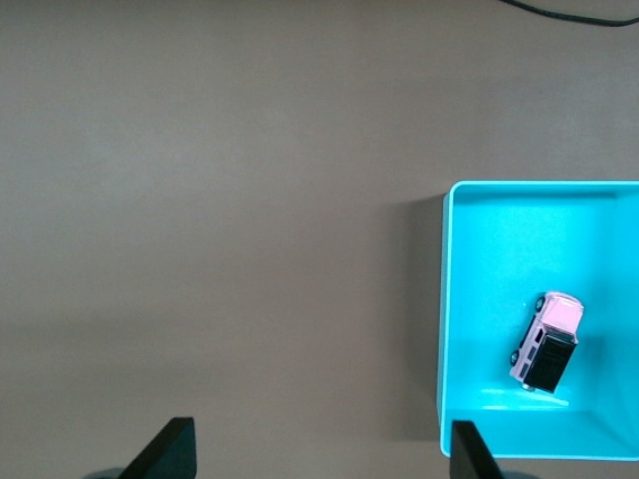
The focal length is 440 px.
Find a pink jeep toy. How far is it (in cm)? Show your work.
Pixel: (539, 360)
Edge pixels: (525, 388), (569, 296)
Size in the image = √((569 − 525)² + (388 − 296)²) = 102 px
Actual size ≈ 12.9 cm
Distance from the camera = focal length × actual size ÷ size in the image = 440 × 12.9 ÷ 102 = 55.6 cm
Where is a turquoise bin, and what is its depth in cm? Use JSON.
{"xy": [592, 241], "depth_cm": 55.3}
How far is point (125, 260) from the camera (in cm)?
58.6
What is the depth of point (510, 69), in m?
0.526
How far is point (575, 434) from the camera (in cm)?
53.9
